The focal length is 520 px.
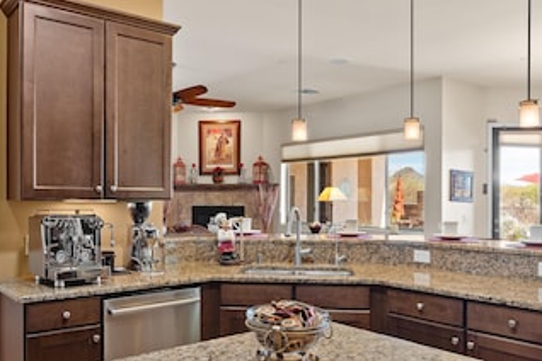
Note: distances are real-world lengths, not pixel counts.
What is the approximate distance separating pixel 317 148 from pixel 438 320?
604 cm

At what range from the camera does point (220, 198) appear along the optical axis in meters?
9.15

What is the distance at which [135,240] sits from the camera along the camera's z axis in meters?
3.28

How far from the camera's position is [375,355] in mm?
1586

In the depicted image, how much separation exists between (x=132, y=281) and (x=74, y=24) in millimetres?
1467

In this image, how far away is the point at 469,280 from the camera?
3009mm

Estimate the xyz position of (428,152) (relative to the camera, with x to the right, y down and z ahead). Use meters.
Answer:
(2.09, -0.36, 7.00)

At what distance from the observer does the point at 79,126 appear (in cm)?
292

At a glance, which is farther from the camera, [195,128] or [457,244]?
[195,128]

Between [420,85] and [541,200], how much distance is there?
2430 mm

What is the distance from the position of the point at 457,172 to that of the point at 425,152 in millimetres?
500

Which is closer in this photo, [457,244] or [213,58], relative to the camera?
[457,244]

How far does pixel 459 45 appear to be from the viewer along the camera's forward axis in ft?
18.0

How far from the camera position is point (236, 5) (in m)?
4.39

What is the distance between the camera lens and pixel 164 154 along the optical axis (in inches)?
129

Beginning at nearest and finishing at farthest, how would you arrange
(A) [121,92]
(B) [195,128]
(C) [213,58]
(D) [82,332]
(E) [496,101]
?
1. (D) [82,332]
2. (A) [121,92]
3. (C) [213,58]
4. (E) [496,101]
5. (B) [195,128]

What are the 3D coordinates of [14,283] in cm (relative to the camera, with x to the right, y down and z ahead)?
(-139, 56, 278)

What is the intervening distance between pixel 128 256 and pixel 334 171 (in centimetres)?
566

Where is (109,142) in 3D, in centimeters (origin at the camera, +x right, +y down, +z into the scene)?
(-94, -22, 303)

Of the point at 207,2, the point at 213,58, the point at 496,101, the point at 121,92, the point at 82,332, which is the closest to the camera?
the point at 82,332

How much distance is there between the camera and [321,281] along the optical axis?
10.0 feet

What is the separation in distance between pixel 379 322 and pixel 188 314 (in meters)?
1.10
